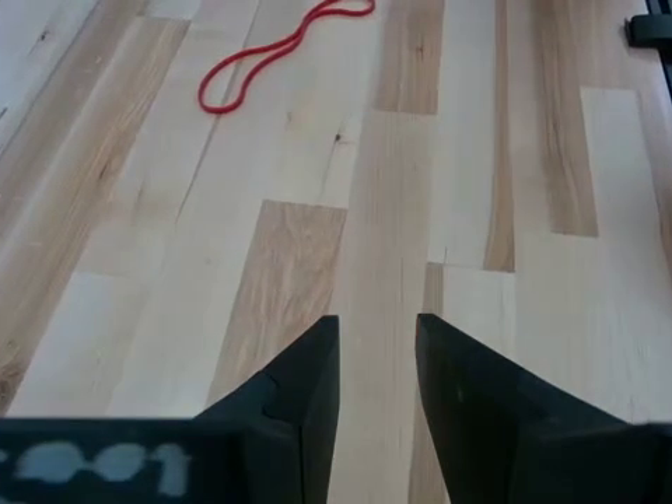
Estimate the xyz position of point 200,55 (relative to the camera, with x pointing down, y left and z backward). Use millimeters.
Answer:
(-133, 91, -307)

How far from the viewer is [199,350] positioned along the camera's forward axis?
20.9 centimetres

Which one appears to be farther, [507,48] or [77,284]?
[507,48]

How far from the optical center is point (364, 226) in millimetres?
238

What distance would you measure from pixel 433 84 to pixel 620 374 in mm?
194

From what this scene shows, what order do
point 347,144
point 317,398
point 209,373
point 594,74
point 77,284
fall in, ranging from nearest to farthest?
point 317,398 < point 209,373 < point 77,284 < point 347,144 < point 594,74

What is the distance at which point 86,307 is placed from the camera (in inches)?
8.72

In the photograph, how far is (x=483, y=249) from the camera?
0.229 meters

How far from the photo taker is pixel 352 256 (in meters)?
0.230

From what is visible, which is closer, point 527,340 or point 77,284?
point 527,340

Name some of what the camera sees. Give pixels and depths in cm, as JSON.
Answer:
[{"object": "table", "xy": [100, 280], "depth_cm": 22.8}]

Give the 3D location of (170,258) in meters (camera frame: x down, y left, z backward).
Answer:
(0.003, 0.085, -0.233)

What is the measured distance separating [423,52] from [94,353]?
0.866 feet

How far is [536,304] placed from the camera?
214mm

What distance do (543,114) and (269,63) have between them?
177 millimetres

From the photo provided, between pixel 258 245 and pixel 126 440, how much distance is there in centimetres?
20.2

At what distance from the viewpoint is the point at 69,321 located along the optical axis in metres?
0.219

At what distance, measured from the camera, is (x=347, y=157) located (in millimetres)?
260
